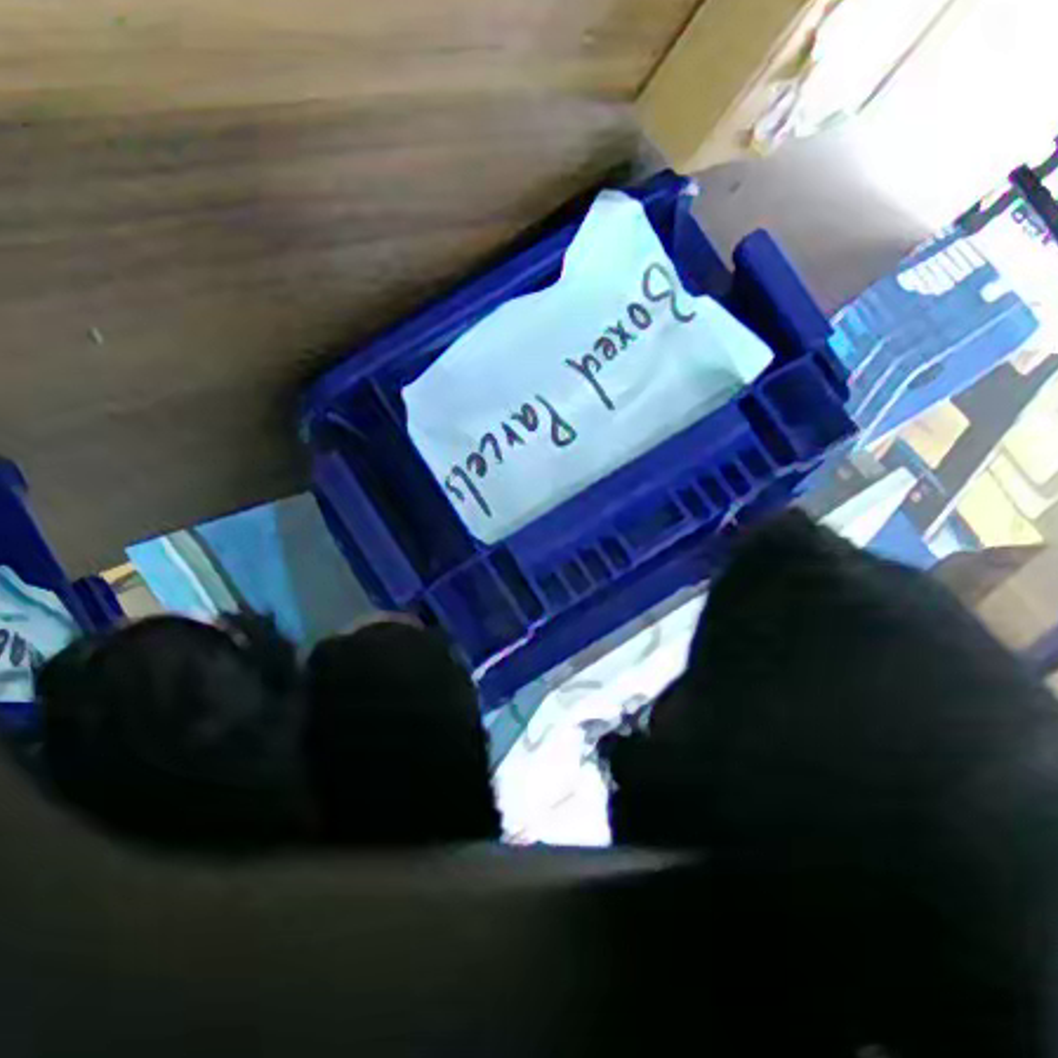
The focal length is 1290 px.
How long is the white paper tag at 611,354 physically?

122 mm

